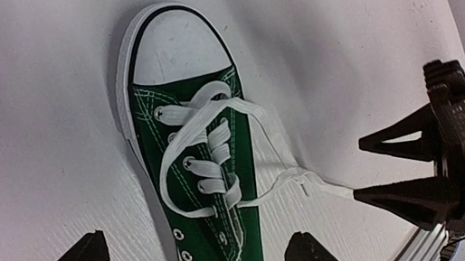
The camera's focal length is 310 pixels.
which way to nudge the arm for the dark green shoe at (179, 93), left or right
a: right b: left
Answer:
b
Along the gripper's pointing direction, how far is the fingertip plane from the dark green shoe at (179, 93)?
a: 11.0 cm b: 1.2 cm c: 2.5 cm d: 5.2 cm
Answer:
a
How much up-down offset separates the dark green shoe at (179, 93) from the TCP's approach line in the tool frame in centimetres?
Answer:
0.4 cm up
